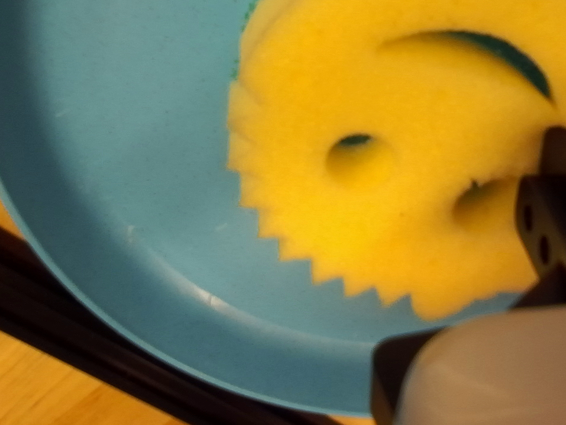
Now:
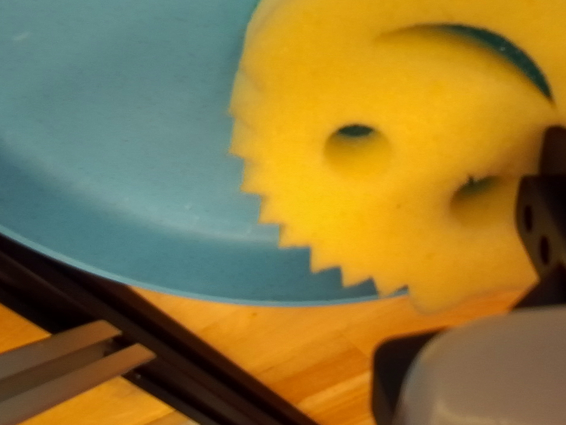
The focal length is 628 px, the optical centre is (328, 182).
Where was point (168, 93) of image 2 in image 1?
hidden
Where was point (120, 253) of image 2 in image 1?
[304, 383]
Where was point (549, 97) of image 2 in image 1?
moved
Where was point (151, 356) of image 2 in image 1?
out of view
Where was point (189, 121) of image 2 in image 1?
hidden
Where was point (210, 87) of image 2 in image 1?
hidden
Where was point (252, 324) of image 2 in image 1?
hidden
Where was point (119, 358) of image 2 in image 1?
out of view
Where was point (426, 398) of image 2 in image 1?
on the gripper
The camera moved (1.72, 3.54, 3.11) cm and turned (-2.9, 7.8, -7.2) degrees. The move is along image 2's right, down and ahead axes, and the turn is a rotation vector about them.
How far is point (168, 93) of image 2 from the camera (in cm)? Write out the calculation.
Match in image 1: hidden, so can't triangulate
Estimated depth ≈ 17.9 cm
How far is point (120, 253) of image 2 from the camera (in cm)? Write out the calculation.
Match in image 1: (304, 383)
Lens distortion: small
Without the rotation = (304, 383) rotated by (2.9, -7.8, 7.2) degrees = (195, 342)
Parallax in y = 342 - 253 = 89 px
Pixels from centre = 342 - 182 = 160 px
Depth = (focal length · move down - pixels from centre · move ahead) / parallax = (628 · 3.54 - 160 · 3.11) / 89 = (2223.12 - 497.6) / 89 = 1725.52 / 89 = 19.4 cm
